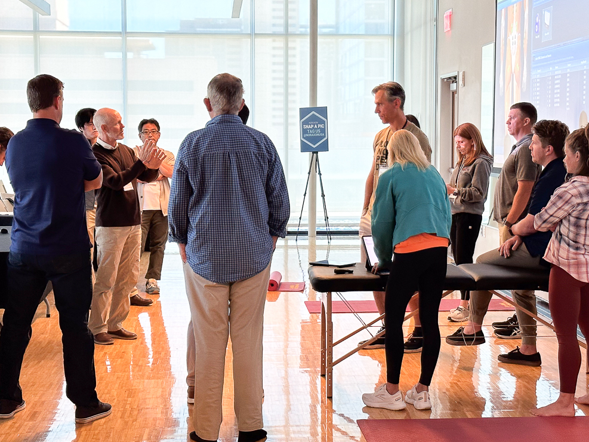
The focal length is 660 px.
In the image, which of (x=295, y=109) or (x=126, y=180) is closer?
(x=126, y=180)

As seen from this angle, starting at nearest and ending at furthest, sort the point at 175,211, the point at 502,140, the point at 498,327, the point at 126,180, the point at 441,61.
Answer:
the point at 175,211 → the point at 126,180 → the point at 498,327 → the point at 502,140 → the point at 441,61

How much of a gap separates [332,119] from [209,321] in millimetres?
8116

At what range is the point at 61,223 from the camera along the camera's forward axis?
10.0ft

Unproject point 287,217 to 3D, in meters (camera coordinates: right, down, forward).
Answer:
(-0.03, -0.02, 3.01)

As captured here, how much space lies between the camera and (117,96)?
1034cm

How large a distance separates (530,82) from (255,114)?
5.73 metres

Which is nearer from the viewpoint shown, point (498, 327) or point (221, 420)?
point (221, 420)

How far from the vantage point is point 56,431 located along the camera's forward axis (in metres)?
3.12

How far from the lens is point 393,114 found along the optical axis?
4.20m

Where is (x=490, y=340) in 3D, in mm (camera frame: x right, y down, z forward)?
(1389, 842, 4660)

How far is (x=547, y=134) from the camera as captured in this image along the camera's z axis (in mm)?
3488

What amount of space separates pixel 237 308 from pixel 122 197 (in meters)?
1.90

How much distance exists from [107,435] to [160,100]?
7.94 metres

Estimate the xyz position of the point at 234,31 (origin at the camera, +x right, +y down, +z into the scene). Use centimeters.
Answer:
(-95, -300, 1039)

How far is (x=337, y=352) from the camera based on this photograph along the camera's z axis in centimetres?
435

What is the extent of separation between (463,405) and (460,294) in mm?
2074

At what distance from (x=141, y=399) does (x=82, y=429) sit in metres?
0.43

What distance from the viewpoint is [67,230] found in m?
3.07

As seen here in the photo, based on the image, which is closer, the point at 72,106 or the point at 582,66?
the point at 582,66

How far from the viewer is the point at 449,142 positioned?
843 cm

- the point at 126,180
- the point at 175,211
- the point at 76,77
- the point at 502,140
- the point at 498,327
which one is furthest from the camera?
the point at 76,77

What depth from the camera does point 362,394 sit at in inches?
141
